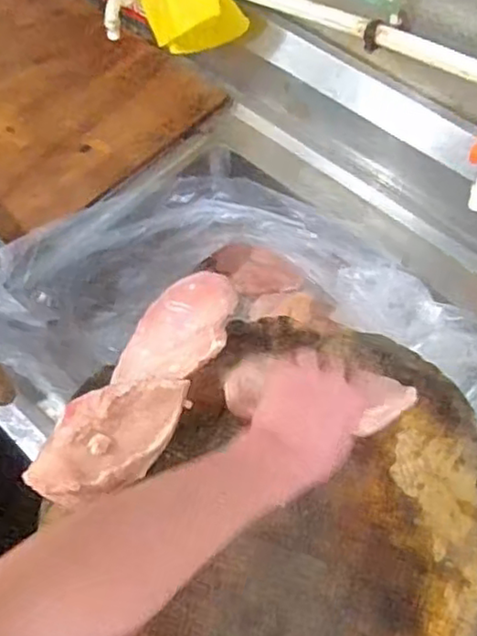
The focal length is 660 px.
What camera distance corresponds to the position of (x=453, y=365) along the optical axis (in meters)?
0.74

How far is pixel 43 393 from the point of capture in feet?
2.45

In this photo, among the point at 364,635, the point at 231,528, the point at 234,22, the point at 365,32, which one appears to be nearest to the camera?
the point at 231,528

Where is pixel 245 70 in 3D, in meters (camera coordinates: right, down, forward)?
(0.009, -0.336, 0.915)

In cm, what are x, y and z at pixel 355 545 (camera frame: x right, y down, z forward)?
(10.5, 20.3, 58.5)

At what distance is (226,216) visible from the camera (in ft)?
3.09

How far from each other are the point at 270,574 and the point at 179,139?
0.60m

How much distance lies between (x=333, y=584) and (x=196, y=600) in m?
0.12

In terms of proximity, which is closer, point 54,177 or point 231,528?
point 231,528

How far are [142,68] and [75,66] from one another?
9.8 centimetres

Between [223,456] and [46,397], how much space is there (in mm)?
335

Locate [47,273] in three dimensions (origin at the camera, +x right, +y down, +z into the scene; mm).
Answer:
(-239, -55, 832)

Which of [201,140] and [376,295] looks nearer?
[376,295]

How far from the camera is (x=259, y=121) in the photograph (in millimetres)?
947

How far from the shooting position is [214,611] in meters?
0.56

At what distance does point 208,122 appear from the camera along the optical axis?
0.95 meters

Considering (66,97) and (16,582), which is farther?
(66,97)

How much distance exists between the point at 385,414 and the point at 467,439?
85 millimetres

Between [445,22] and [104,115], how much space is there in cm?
47.7

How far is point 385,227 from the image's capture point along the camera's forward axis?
2.912 ft

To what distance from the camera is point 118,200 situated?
884 millimetres

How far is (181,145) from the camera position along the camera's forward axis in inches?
36.56

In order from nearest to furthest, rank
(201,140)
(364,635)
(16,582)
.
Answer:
(16,582) → (364,635) → (201,140)
